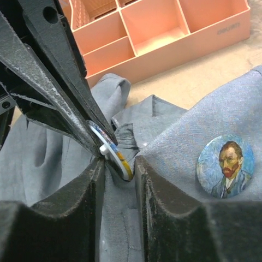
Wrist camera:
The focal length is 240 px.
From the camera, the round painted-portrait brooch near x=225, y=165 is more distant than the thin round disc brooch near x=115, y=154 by 2.4 inches.
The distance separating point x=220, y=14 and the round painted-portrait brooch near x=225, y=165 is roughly 11.0 inches.
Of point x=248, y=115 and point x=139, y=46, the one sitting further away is point x=139, y=46.
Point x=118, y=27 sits 14.1 inches from the camera.
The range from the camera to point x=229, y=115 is 8.1 inches.
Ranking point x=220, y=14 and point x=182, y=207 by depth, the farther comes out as point x=220, y=14.
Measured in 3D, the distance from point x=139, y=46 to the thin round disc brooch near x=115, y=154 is 11.7 inches.
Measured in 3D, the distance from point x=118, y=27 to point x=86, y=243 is 13.5 inches.
